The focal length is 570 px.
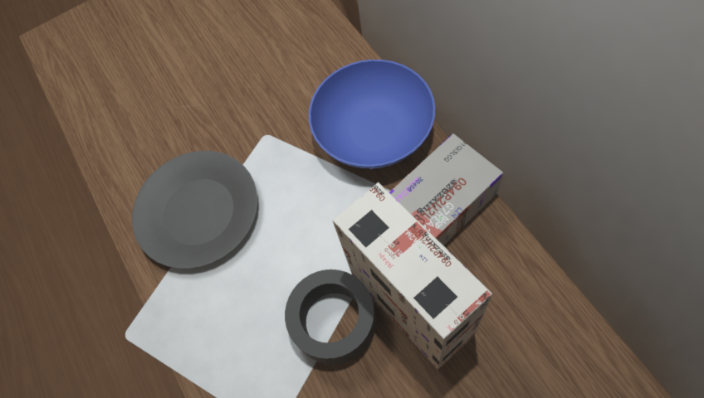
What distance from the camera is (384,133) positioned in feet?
2.86

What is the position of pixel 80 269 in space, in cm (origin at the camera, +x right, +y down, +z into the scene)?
(-73.8, 19.1, 154.1)

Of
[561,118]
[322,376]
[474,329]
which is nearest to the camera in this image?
[474,329]

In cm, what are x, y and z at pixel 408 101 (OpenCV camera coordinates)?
(8.8, -15.0, 87.3)

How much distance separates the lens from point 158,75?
0.97m

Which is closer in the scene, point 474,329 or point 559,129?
point 474,329

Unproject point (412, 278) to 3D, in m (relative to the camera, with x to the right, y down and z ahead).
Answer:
(0.061, 0.080, 0.569)

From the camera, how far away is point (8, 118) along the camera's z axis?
5.874 feet

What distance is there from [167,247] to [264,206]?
0.15 meters

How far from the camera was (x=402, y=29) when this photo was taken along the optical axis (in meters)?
1.33

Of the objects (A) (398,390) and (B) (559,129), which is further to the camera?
(B) (559,129)

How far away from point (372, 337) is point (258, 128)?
1.250 feet

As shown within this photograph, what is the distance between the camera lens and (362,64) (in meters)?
0.87

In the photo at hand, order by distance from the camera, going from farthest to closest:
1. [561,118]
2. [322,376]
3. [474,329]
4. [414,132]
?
[561,118]
[414,132]
[322,376]
[474,329]

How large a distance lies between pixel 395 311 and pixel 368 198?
0.15 meters

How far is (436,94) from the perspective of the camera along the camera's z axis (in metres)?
1.36

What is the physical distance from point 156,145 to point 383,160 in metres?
0.37

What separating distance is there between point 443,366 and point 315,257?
22.8cm

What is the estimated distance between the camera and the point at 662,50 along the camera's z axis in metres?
0.67

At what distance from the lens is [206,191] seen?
2.827 ft

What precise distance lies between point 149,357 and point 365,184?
0.89m

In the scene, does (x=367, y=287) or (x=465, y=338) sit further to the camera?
(x=367, y=287)

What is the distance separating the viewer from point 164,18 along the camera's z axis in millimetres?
1028
